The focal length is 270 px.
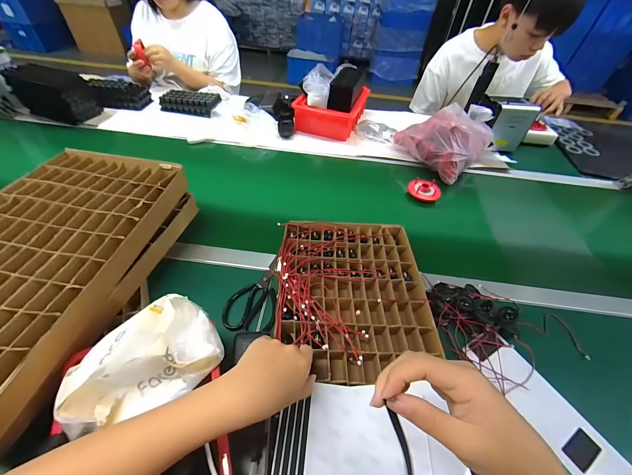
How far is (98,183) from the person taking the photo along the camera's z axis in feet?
1.570

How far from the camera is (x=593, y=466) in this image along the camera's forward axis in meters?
0.378

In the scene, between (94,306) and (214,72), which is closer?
(94,306)

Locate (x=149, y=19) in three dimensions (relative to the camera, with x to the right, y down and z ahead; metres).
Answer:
(-0.692, -0.908, 1.145)

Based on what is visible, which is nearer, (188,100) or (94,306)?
(94,306)

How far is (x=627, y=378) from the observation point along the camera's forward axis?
2.263 ft

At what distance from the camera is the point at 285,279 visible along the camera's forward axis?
46.3cm

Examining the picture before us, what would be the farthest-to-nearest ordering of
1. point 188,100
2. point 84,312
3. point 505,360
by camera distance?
1. point 188,100
2. point 505,360
3. point 84,312

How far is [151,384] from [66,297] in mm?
151

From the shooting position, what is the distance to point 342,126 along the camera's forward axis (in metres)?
0.874

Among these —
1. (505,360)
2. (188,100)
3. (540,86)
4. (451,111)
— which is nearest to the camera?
(505,360)

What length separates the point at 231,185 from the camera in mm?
950

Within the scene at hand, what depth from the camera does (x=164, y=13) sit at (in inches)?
42.93

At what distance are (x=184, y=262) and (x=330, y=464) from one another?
434 millimetres

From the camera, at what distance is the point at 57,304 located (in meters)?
0.333

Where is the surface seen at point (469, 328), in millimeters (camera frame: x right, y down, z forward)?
(262, 154, 468)

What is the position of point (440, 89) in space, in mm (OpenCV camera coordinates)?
(499, -592, 1099)

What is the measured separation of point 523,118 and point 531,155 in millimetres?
236

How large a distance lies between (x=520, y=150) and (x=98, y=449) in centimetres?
131.2

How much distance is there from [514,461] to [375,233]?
43.5cm

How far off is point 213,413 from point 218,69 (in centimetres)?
130.8

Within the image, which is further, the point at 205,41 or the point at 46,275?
the point at 205,41

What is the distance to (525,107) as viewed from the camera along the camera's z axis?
0.830 m
